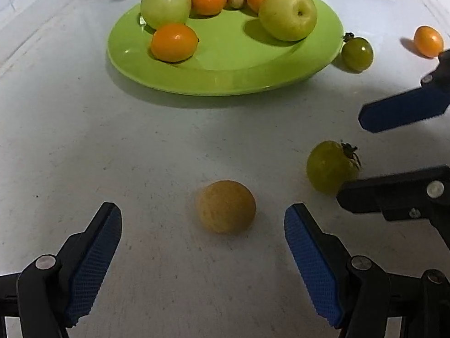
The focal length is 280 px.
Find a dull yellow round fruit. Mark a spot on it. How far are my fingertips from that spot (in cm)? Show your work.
Where the fingertips would meet: pixel (202, 207), depth: about 13.1 cm
Dull yellow round fruit: pixel (226, 206), depth: about 12.7 cm
Ahead = object depth - fingertip depth = 12.7 - 13.1 = -0.4 cm
Right of the fingertips: about 1.1 cm
Down from the fingertips: about -0.1 cm
Distance = sqrt(ahead^2 + right^2 + down^2) = sqrt((-0.4)^2 + 1.1^2 + (-0.1)^2) = 1.2 cm
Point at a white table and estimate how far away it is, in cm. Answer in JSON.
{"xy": [23, 144], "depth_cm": 20.1}
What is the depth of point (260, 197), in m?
0.151
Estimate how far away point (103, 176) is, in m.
0.172
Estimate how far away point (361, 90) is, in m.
0.195
